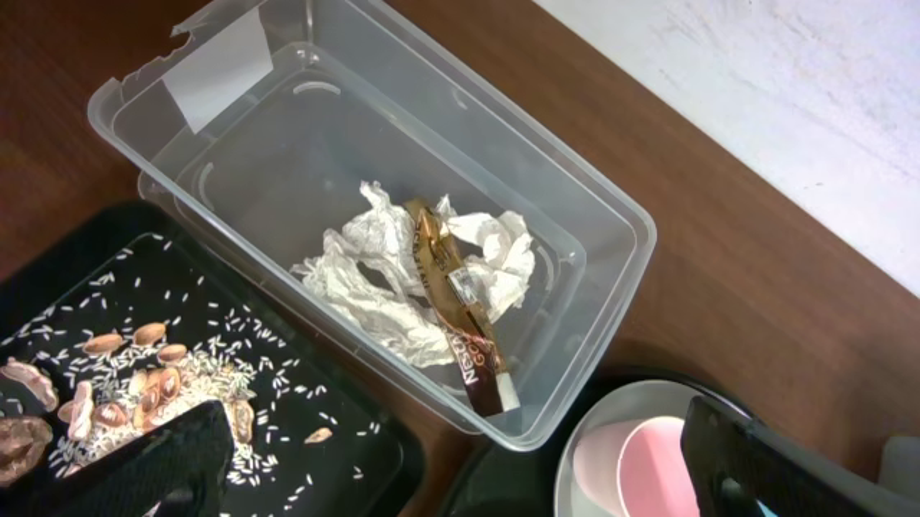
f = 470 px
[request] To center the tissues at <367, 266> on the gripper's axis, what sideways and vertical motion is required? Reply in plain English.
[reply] The in-plane displacement from the gripper axis to the tissues at <367, 266> amounts to 71 millimeters left and 89 millimeters down.
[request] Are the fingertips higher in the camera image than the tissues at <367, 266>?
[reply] No.
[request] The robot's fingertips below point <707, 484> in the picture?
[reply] No.
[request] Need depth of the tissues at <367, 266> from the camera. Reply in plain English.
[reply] The tissues at <367, 266> lie at roughly 355 millimeters from the camera.
